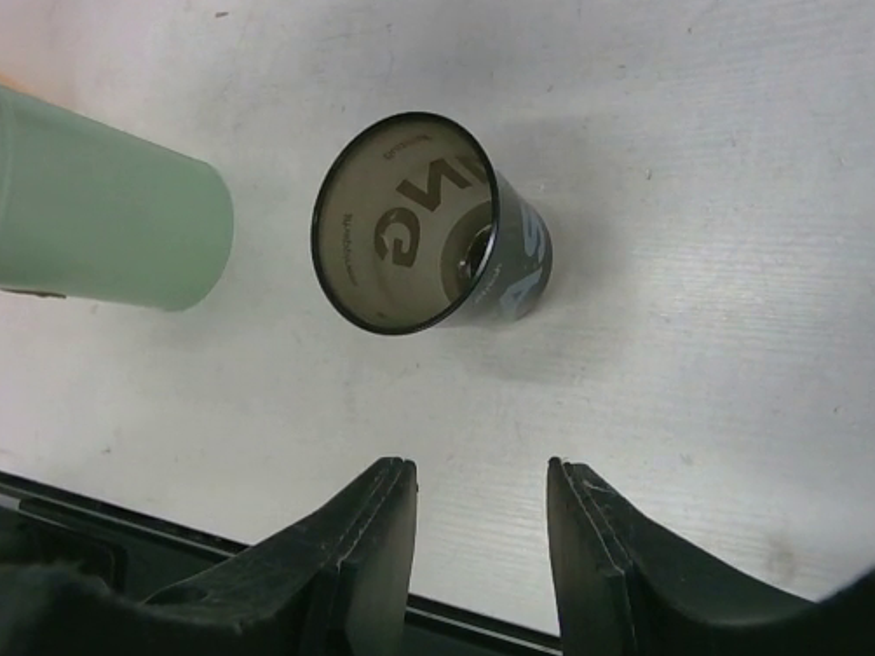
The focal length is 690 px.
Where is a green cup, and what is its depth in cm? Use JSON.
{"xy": [74, 208], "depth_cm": 35.5}
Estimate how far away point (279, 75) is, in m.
0.432
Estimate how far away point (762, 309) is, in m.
0.293
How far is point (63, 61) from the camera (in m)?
0.544
